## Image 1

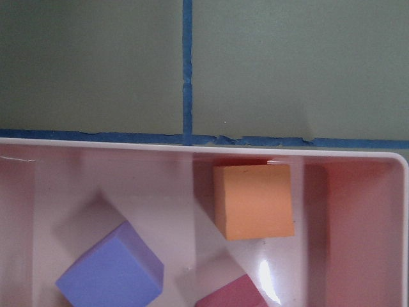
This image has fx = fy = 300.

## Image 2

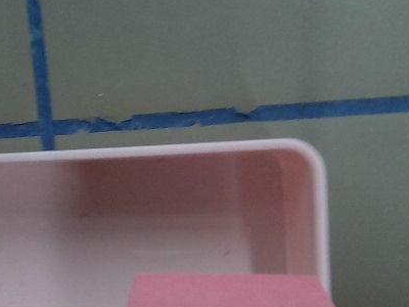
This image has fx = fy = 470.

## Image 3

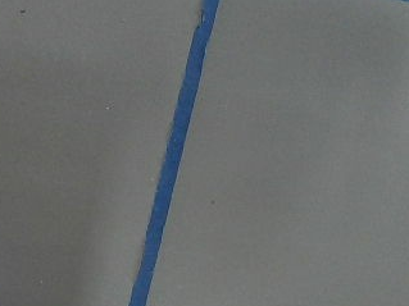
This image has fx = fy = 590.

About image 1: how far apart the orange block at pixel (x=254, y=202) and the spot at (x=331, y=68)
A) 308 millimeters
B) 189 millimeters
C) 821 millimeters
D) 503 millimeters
B
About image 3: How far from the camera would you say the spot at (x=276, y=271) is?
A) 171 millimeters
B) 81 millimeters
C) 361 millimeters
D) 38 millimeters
C
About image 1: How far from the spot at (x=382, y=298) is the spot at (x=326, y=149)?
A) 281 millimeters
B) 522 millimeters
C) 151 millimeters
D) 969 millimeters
C
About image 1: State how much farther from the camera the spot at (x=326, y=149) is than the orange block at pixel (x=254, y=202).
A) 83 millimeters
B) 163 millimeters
A
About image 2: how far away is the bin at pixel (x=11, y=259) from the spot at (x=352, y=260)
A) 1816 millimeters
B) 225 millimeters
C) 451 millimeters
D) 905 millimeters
B
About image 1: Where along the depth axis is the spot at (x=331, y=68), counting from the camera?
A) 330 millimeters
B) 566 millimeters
A
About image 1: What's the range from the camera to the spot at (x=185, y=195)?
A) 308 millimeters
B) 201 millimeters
A
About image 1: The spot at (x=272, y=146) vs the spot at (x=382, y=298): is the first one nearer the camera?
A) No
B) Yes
A
